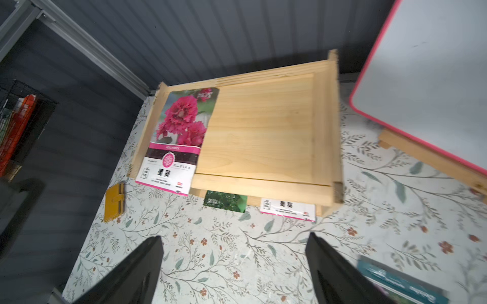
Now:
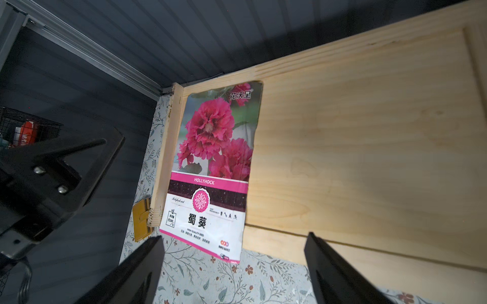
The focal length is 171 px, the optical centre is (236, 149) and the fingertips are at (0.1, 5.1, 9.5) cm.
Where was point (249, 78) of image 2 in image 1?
[211, 85]
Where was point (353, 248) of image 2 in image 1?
[250, 179]
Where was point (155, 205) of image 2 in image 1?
[134, 164]
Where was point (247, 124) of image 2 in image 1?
[205, 112]
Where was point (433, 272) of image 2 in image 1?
[280, 186]
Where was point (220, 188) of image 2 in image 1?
[182, 151]
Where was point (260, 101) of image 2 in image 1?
[216, 100]
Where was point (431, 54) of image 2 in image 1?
[299, 84]
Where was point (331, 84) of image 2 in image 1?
[254, 94]
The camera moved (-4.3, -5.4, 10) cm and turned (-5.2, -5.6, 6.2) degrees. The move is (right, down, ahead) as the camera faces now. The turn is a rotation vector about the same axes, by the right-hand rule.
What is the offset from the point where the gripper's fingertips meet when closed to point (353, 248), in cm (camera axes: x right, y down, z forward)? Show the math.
In image 1: (250, 179)
Lens distortion: small
Without the rotation = (250, 179) rotated by (5.2, 5.6, -6.2) degrees = (269, 161)
Parallax in y = 161 − 248 = -87 px
Pixels from centre = 161 − 149 = 12 px
Depth = (focal length × move down − pixels from centre × move ahead) / parallax = (171 × (-5.4) − 12 × 10) / (-87) = (-923.4 − 120) / (-87) = -1043.4 / (-87) = 12.0 cm
Right of the camera ≈ 8.3 cm
Down from the camera ≈ 6.5 cm
Offset = (right, down, depth) − fingertips = (8.3, 6.5, 12.0) − (0.1, 5.1, 9.5) = (8.2, 1.4, 2.5) cm
Between the fingers? no
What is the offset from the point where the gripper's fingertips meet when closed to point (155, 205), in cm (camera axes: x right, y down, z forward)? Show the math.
In image 1: (134, 164)
Lens distortion: small
Without the rotation = (134, 164) rotated by (5.2, 5.6, -6.2) degrees = (157, 158)
Parallax in y = 158 − 205 = -47 px
Pixels from centre = 158 − 149 = 9 px
Depth = (focal length × move down − pixels from centre × move ahead) / parallax = (171 × (-5.4) − 9 × 10) / (-47) = (-923.4 − 90) / (-47) = -1013.4 / (-47) = 21.6 cm
Right of the camera ≈ -10.1 cm
Down from the camera ≈ 6.7 cm
Offset = (right, down, depth) − fingertips = (-10.1, 6.7, 21.6) − (0.1, 5.1, 9.5) = (-10.2, 1.6, 12.1) cm
Between the fingers? no
